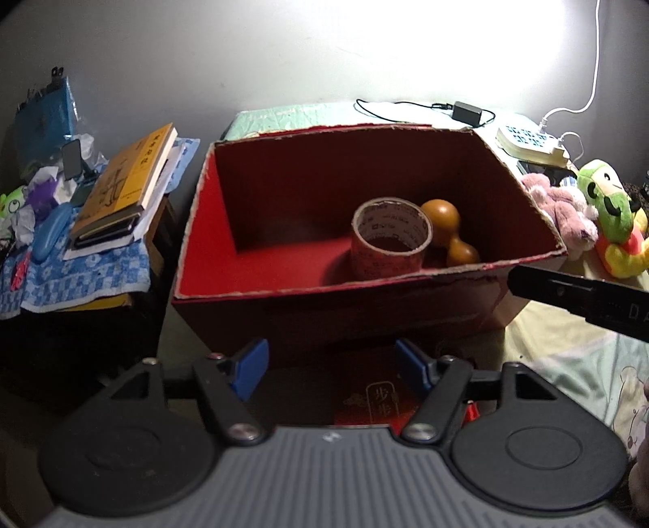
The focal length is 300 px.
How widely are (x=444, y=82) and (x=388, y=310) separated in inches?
25.51

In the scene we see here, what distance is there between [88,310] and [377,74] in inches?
28.14

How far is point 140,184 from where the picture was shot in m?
0.391

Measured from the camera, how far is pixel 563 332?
0.281 metres

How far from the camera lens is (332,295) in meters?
0.178

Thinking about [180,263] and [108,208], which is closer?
[180,263]

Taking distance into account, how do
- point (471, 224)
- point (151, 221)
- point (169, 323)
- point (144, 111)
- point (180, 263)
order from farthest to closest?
point (144, 111) > point (151, 221) > point (471, 224) > point (169, 323) > point (180, 263)

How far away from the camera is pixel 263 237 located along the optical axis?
36.6 centimetres

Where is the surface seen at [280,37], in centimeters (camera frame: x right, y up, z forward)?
(-11.3, 48.0, 48.3)

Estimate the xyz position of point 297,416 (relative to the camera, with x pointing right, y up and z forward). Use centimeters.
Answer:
(-3.3, -13.0, 24.4)

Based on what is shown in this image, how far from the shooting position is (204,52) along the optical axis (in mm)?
478

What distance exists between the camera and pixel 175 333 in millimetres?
295

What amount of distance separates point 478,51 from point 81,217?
0.897m

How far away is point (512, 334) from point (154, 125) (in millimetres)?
825

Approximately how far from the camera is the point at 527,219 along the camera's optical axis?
236 mm

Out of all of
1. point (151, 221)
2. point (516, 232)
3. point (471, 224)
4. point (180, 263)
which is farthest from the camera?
point (151, 221)

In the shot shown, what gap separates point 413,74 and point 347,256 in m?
0.514

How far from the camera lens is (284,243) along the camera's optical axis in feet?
1.180

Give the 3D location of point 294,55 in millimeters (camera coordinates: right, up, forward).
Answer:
(-86, 455, 522)

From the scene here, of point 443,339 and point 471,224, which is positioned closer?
point 443,339

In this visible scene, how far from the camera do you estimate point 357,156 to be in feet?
1.024

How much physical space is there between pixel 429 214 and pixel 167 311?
321mm

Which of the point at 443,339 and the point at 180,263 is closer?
the point at 180,263
